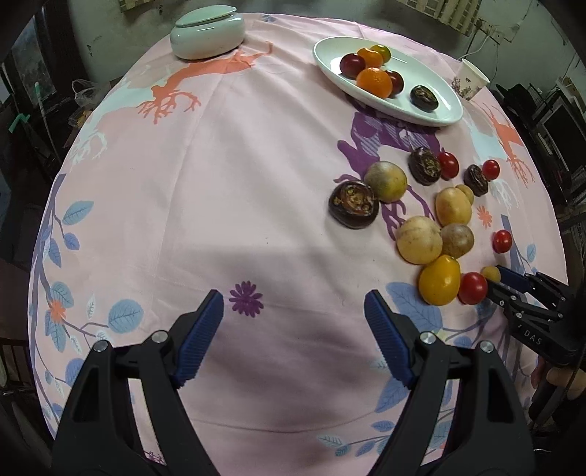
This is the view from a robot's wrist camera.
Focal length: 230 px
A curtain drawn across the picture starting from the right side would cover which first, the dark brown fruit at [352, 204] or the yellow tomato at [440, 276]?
The yellow tomato.
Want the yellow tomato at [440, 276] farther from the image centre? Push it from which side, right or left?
Left.
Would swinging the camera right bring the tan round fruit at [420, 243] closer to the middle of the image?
Yes.
